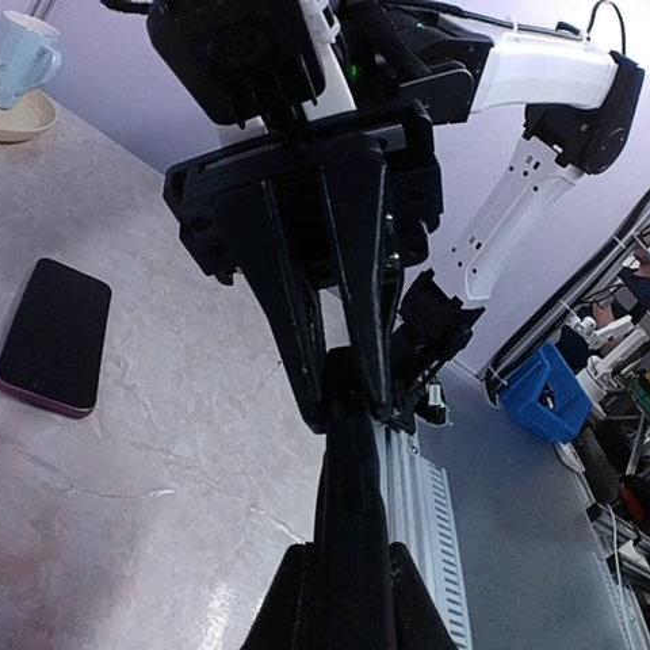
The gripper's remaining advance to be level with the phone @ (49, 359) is 178 millimetres.
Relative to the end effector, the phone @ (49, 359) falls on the left.
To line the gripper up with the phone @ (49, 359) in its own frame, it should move 192 millimetres left and 55 millimetres down.
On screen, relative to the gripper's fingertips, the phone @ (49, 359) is higher.
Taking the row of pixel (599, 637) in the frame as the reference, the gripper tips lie above it.
